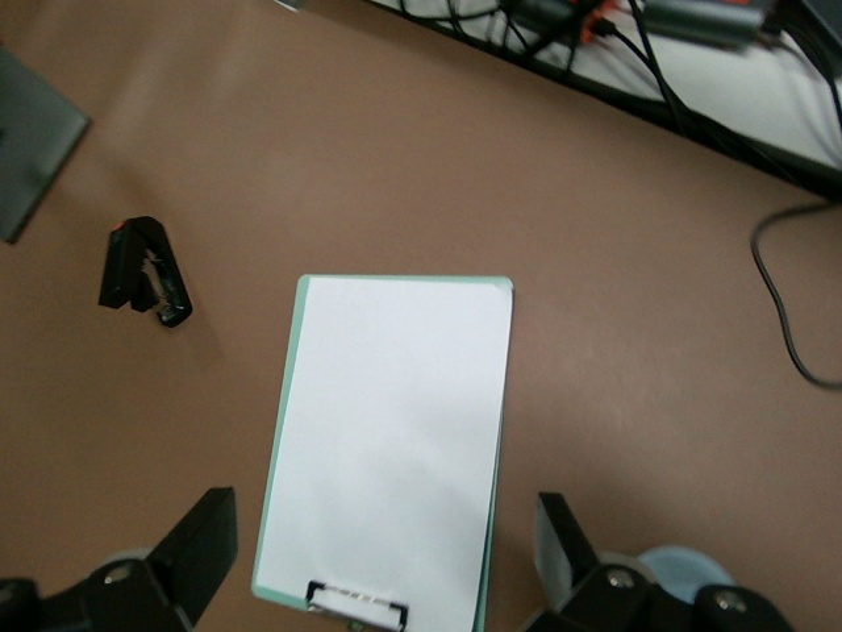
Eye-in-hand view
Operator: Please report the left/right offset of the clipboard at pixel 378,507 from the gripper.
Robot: 2.7 centimetres to the left
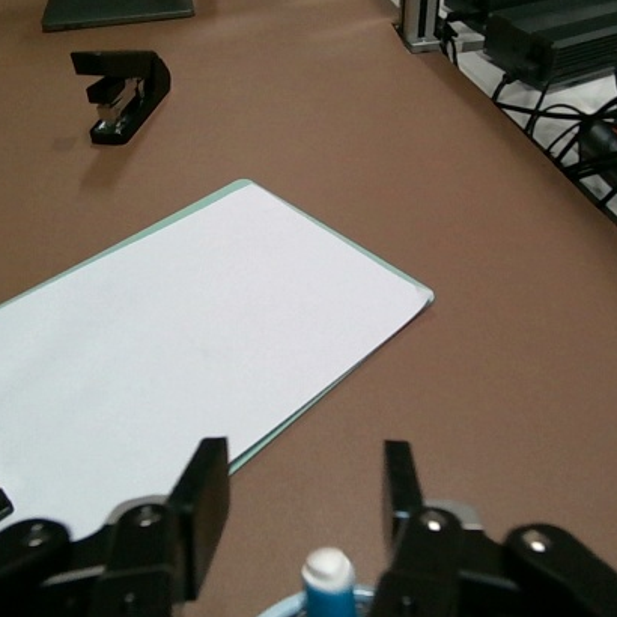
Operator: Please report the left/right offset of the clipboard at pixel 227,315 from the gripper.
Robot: 7.0 centimetres to the left
